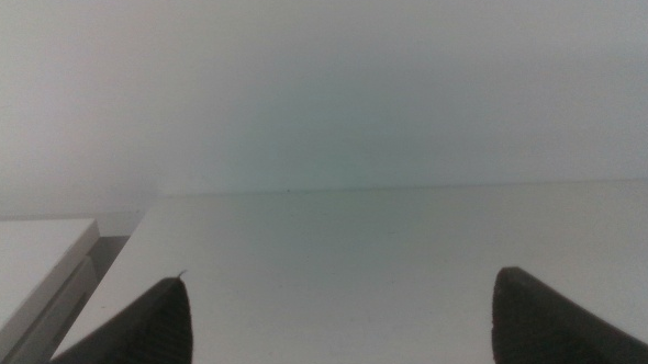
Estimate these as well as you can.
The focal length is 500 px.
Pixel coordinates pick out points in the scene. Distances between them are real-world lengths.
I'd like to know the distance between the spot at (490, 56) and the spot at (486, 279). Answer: Roughly 27.7 centimetres.
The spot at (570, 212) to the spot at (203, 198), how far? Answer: Roughly 44.6 centimetres.
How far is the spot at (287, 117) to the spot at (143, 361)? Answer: Roughly 53.9 centimetres.
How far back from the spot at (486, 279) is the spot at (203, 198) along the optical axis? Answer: Roughly 18.9 centimetres.
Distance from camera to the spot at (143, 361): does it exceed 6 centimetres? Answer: Yes.
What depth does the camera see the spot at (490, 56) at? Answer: Roughly 58.9 centimetres.
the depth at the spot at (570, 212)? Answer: Roughly 57.0 centimetres.
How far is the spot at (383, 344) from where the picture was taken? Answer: Roughly 38.6 centimetres.
